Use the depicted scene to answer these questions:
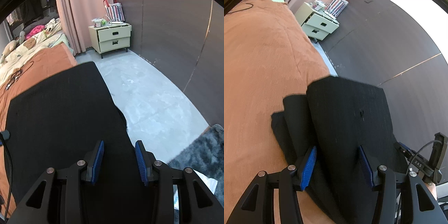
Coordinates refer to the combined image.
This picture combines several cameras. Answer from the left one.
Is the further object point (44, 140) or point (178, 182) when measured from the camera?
point (44, 140)

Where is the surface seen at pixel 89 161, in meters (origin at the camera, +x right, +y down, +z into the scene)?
(-0.019, 0.042, 0.084)

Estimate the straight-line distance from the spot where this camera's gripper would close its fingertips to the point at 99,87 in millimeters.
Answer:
125

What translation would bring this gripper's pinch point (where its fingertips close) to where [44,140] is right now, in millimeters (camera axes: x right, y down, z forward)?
(-129, 6, 32)

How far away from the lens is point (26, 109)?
20.5 centimetres

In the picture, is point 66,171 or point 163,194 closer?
point 163,194

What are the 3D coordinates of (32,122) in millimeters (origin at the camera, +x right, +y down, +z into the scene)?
(-167, 19, 184)

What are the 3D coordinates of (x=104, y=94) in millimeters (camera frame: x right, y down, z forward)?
(-13, -32, 196)

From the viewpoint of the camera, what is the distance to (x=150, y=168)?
0.225ft

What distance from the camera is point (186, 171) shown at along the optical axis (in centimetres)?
5.7

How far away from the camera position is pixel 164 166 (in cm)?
6.9

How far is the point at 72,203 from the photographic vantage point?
0.128ft

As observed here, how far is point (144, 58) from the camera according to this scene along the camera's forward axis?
3.781 ft

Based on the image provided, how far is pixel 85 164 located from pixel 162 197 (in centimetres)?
6.0

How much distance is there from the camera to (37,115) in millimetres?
192

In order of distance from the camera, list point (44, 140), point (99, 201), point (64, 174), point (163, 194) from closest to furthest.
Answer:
point (163, 194) → point (64, 174) → point (99, 201) → point (44, 140)

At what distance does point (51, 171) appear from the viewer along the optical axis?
0.06 metres

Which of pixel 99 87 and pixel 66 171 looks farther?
pixel 99 87

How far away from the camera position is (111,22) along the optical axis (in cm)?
104.1

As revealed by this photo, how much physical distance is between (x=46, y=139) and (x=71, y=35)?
4.662 feet

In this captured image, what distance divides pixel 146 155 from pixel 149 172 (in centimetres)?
2.3

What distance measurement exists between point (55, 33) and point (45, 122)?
1436 mm

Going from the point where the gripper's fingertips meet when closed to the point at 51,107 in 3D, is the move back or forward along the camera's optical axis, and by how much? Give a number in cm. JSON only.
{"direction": "forward", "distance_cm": 6.8}

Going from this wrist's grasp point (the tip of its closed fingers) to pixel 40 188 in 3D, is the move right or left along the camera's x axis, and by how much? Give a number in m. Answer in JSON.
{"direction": "left", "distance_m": 0.060}

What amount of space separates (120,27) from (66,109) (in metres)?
1.24

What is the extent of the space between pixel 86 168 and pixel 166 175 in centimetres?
6.0

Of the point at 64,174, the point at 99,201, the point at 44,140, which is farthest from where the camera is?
the point at 44,140
